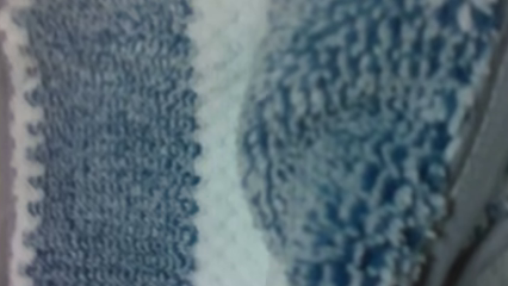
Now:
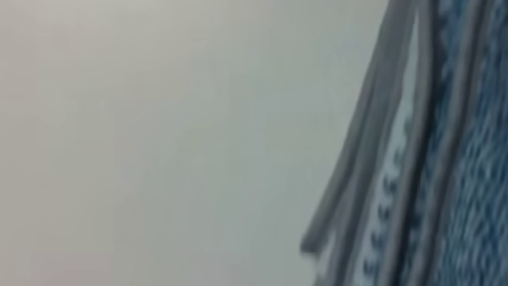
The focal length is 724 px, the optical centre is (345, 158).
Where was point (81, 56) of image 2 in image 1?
out of view
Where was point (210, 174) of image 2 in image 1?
out of view
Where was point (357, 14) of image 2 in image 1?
out of view
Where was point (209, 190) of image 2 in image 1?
out of view
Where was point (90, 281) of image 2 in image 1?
out of view
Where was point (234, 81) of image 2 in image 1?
out of view
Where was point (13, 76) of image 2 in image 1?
out of view
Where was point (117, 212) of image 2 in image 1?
out of view
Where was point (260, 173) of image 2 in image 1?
out of view
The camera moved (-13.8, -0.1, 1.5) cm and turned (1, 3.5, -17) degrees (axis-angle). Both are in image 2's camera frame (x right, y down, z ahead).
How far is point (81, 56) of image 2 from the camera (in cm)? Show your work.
In image 1: out of view, so can't triangulate
Depth by eye ≈ 21.1 cm
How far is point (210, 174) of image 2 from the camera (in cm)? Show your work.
In image 1: out of view, so can't triangulate
Depth by eye ≈ 21.3 cm
